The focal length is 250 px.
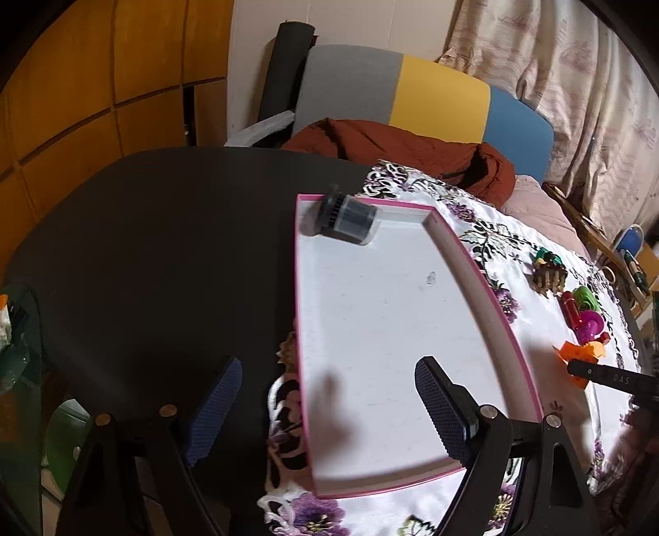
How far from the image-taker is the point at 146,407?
0.14 meters

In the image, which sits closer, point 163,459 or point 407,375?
point 163,459

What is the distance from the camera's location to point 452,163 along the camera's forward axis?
0.64 m

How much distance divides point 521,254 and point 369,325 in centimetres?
34.8

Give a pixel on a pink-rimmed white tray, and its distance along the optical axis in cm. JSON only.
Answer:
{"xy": [486, 289], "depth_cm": 22.4}

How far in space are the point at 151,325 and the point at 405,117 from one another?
101.1cm

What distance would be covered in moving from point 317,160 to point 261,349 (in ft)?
1.31

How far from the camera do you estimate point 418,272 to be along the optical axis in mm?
266

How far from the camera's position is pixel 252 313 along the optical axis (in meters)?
0.21

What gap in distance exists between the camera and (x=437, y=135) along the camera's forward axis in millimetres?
782

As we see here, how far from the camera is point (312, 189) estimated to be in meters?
0.37

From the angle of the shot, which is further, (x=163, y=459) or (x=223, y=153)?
(x=223, y=153)

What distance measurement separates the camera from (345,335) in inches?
8.07

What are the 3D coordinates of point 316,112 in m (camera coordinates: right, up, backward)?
(-0.046, 0.700, -0.834)

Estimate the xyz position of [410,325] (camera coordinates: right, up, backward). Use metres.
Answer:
(0.075, -0.033, -0.219)

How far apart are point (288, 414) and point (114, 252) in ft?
0.97

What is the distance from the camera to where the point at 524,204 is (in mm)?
592

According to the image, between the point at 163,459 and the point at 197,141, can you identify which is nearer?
the point at 163,459

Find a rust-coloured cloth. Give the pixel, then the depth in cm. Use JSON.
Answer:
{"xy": [404, 149], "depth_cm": 67.5}

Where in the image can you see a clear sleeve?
(346, 219)
